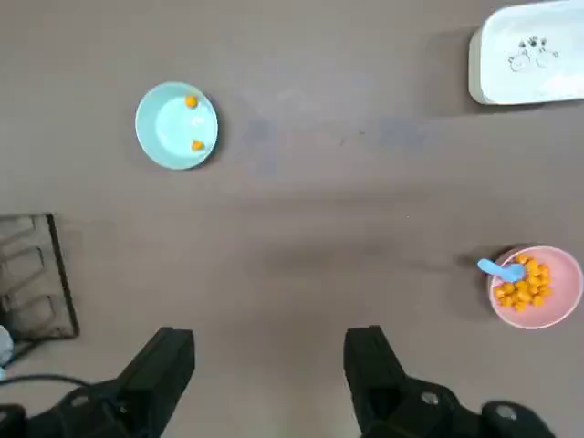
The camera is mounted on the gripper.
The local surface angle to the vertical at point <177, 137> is 88 degrees.
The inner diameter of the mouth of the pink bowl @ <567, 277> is 12.8 centimetres.
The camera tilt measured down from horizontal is 78 degrees.
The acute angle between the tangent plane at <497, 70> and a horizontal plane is 3 degrees.
